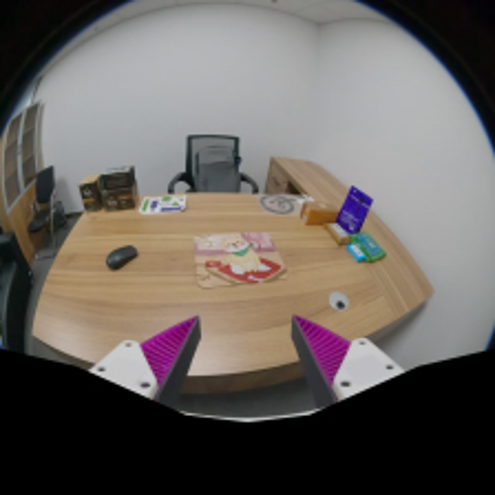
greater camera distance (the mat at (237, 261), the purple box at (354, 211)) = purple box
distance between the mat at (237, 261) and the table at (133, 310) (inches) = 13
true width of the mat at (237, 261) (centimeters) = 25
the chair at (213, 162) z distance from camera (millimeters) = 1293
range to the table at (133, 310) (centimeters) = 39
